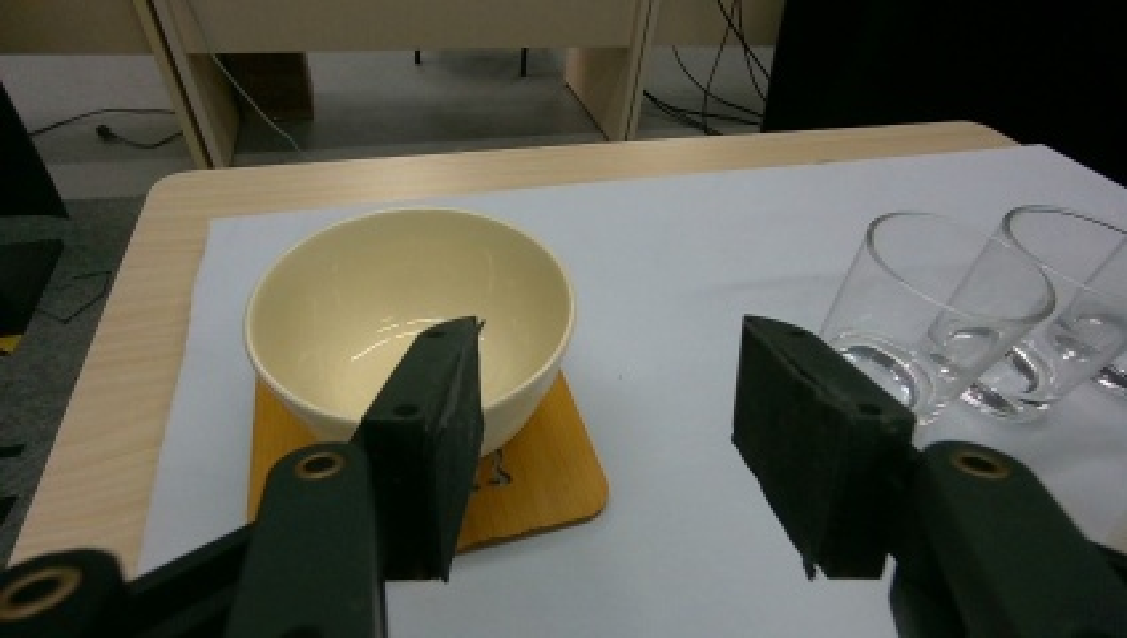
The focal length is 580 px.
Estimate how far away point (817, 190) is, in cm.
44.5
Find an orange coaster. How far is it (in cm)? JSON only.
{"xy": [540, 493], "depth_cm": 23.7}
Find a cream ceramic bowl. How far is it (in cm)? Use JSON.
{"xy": [397, 272], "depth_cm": 26.6}
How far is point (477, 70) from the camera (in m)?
2.252
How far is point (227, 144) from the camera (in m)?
1.621
